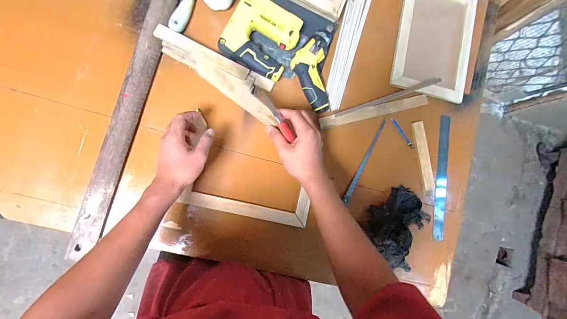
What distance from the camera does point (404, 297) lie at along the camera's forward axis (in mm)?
340

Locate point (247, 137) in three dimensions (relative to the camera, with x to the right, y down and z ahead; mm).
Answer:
(-81, -51, 601)

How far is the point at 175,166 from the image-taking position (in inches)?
17.80

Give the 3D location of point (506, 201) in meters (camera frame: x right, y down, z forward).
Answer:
(1.396, 0.261, 1.642)

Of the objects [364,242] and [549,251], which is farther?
[549,251]

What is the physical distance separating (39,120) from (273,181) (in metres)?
0.496

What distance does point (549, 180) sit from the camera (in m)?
1.559

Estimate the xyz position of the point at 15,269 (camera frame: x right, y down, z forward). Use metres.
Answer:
(-1.224, 0.503, 1.199)

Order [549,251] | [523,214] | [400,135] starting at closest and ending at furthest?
[400,135] → [549,251] → [523,214]

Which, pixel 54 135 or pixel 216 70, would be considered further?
pixel 54 135

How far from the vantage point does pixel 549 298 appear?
141.2cm

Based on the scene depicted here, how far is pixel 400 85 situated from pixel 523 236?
1608 millimetres

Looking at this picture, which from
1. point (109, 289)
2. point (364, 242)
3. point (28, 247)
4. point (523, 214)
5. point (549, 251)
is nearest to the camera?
point (109, 289)

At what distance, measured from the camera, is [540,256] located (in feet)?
4.855

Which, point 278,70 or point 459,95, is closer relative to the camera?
point 278,70

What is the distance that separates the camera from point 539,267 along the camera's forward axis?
4.841ft

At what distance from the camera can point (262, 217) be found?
0.612m

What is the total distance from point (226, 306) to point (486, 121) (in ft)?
6.170

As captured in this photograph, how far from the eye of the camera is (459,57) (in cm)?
68.5

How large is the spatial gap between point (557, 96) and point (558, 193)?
0.555m

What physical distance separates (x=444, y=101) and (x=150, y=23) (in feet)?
2.351

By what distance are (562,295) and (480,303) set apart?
387 mm

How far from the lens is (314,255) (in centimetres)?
60.3
